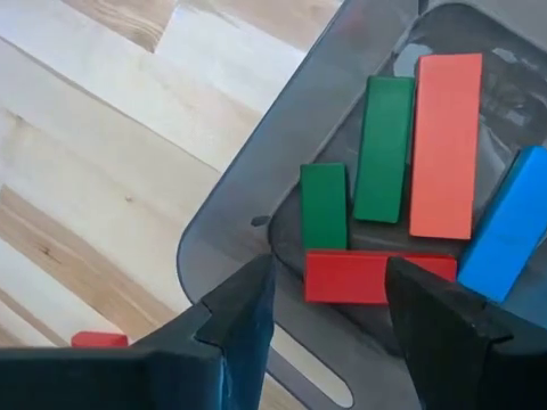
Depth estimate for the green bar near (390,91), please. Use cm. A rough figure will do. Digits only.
19
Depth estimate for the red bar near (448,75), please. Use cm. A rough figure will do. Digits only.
18
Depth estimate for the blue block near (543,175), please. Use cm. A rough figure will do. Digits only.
17
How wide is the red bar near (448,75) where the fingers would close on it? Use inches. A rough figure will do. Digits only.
1
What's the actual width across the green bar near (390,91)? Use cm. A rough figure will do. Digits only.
2
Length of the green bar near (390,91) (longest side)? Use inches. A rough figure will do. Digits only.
3
